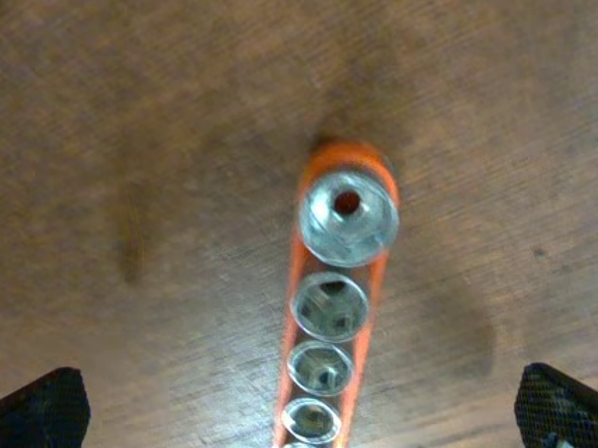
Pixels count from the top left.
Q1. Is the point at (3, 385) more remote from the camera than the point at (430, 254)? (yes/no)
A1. Yes.

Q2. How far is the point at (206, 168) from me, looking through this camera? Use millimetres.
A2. Roughly 98 mm.

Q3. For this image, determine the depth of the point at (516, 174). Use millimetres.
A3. Roughly 88 mm.

